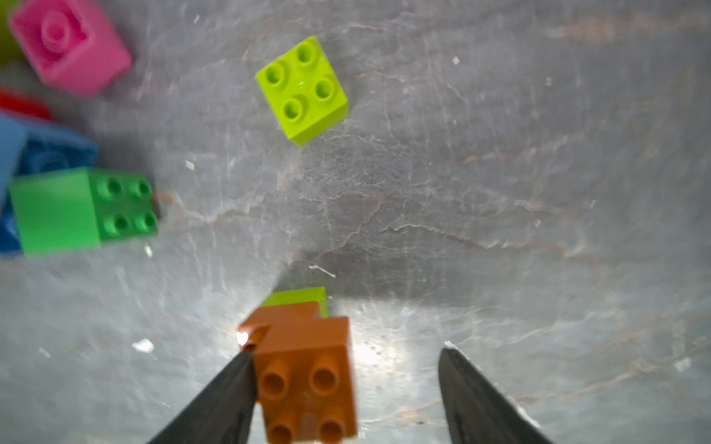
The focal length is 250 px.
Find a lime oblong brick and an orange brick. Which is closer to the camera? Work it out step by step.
Lime oblong brick: pixel (307, 295), depth ≈ 12.9 cm
Orange brick: pixel (302, 363), depth ≈ 8.0 cm
Depths: 8.0 < 12.9
Closer to the camera: orange brick
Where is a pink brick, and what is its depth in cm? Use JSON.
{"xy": [70, 42], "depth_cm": 11.7}
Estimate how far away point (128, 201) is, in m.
0.126
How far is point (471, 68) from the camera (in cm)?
12.6
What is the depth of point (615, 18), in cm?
12.1
